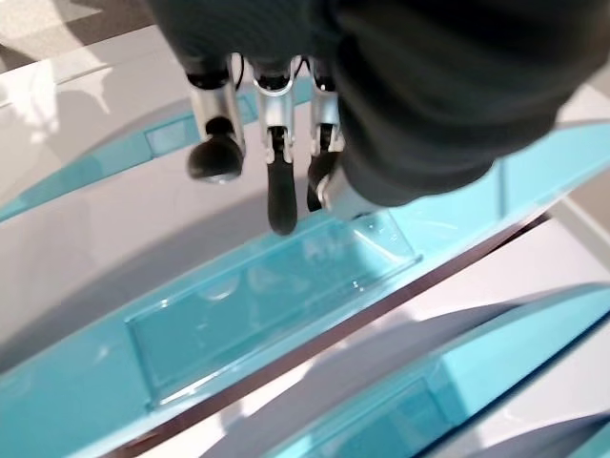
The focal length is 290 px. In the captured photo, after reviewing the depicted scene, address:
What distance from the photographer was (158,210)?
0.162 meters

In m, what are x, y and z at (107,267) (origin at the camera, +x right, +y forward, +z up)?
(-0.097, 0.148, -0.007)

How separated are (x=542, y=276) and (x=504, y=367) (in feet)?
0.180

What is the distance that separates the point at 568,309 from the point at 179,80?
26.7 cm

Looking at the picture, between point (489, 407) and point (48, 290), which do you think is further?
point (48, 290)

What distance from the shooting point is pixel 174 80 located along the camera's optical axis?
218 mm

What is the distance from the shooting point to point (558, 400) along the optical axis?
104 millimetres

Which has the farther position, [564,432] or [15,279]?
[15,279]

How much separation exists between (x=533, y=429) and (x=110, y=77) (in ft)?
1.067

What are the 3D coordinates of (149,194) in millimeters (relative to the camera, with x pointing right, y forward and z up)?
(-86, 167, 34)

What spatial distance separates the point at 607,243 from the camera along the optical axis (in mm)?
140

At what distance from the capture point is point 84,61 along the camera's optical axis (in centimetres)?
24.6

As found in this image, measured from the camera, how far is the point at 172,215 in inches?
6.32

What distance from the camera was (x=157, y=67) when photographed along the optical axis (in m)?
0.230

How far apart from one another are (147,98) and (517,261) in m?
0.251

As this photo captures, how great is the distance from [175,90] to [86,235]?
0.407 feet

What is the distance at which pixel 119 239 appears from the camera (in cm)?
15.5

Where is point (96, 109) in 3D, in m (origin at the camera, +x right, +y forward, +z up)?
(-0.144, 0.208, 0.102)

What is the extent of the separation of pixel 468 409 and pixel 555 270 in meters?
0.082

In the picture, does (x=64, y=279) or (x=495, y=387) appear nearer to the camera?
(x=495, y=387)

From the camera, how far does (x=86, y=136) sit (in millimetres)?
194
